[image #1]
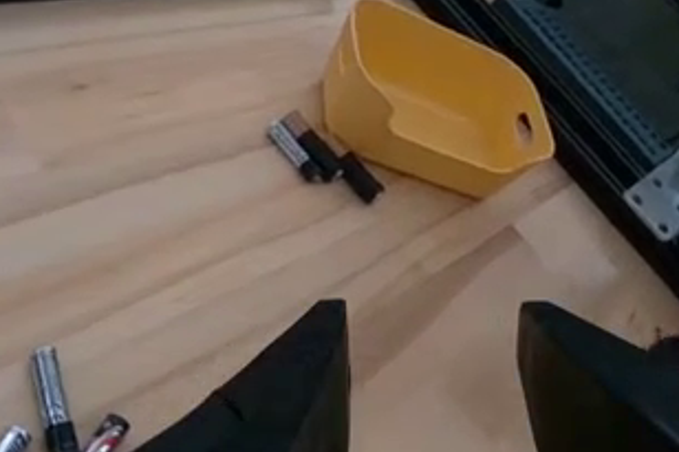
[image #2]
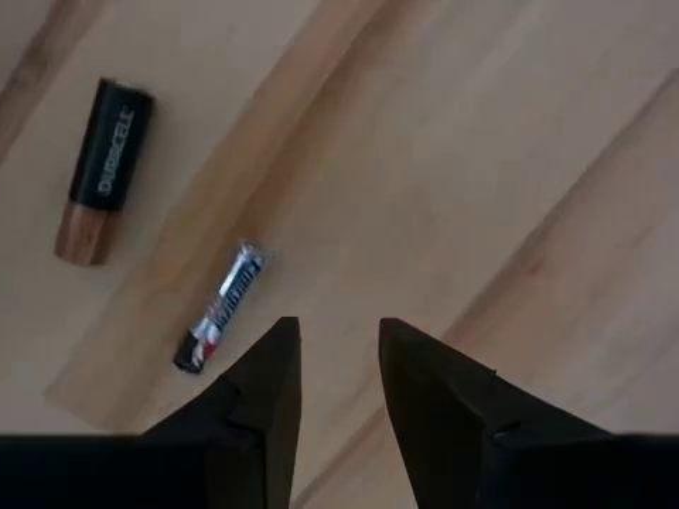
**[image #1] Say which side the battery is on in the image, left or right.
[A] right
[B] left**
[B]

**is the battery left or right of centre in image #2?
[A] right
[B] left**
[B]

